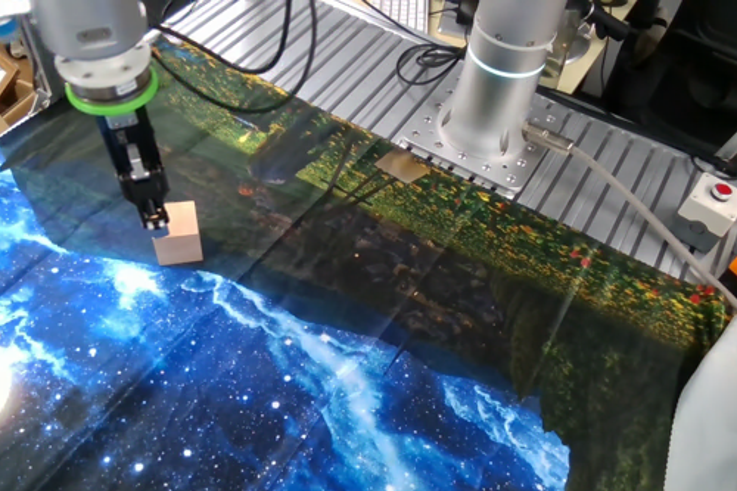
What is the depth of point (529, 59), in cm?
99.7
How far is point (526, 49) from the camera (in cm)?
98.0
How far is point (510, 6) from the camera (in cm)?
93.5
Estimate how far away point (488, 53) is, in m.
1.003
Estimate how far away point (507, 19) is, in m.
0.949
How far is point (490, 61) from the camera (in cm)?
101.0
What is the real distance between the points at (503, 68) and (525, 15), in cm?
9.2
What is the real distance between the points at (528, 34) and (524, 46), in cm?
2.0
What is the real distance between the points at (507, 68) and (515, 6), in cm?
9.9
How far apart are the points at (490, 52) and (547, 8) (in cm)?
10.6
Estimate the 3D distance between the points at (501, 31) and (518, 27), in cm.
2.5
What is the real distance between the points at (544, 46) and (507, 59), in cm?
5.7
